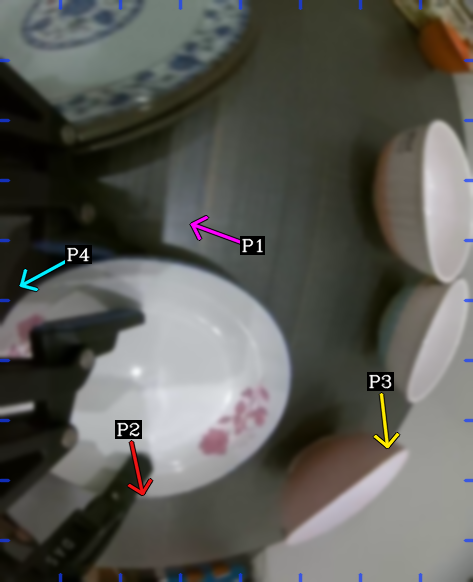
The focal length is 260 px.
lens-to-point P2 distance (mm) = 128
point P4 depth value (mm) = 89
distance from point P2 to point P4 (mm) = 148
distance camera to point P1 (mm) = 114
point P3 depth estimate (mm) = 161
